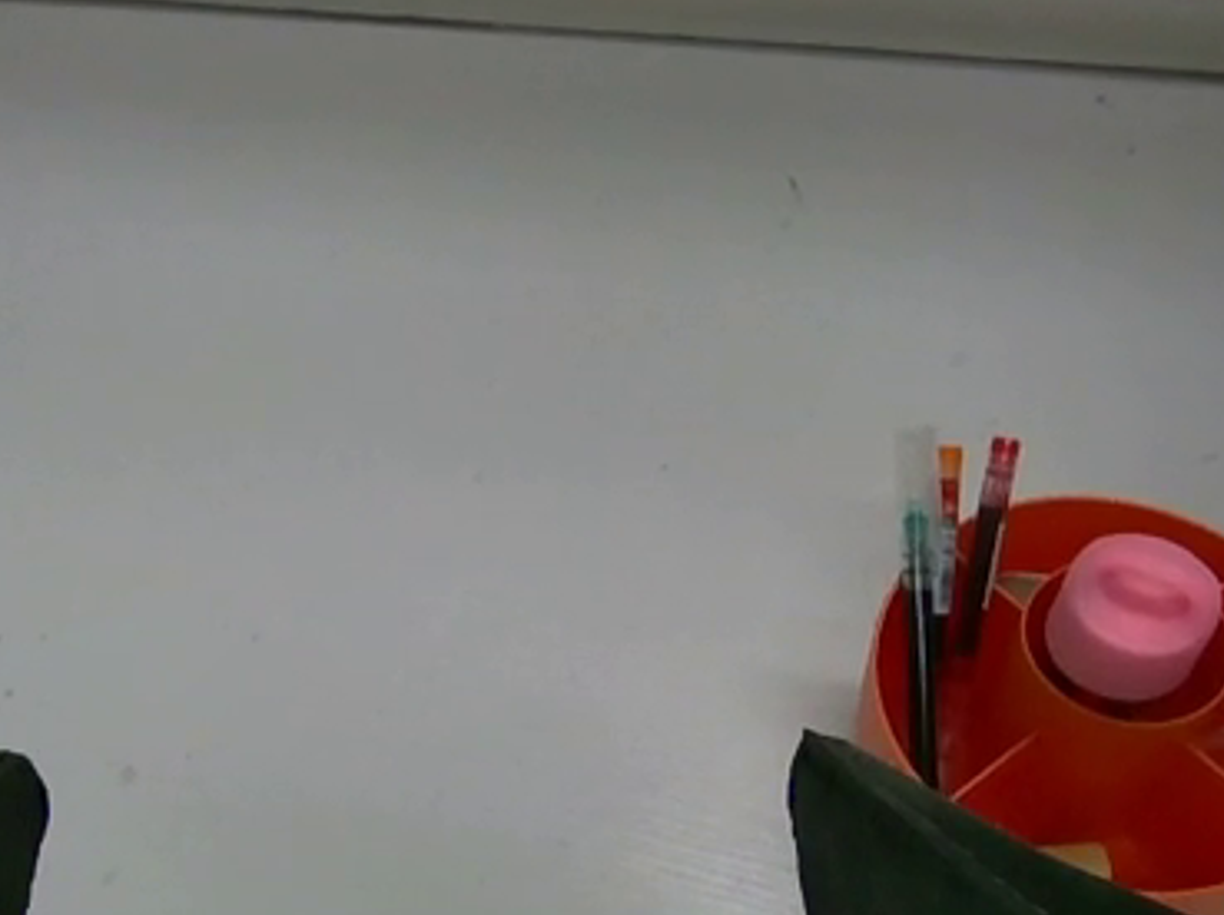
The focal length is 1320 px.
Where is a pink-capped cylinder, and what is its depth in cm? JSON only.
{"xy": [1132, 621], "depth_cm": 37.1}
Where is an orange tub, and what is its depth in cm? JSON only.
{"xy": [1199, 823], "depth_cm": 41.0}
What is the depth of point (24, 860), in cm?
14.5
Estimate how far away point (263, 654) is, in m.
0.591
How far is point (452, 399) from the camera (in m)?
0.659
